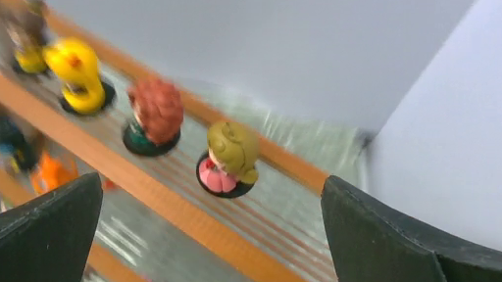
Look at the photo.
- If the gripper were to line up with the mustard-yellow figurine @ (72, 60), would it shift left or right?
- Left, that's it.
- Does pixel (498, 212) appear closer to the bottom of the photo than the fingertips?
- Yes.
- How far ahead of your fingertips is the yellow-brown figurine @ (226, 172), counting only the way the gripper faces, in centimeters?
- 7.5 centimeters from the fingertips.
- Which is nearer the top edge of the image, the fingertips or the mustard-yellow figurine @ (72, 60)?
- The mustard-yellow figurine @ (72, 60) is closer to the top edge than the fingertips.
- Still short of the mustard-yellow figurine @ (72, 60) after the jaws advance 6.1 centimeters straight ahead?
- yes
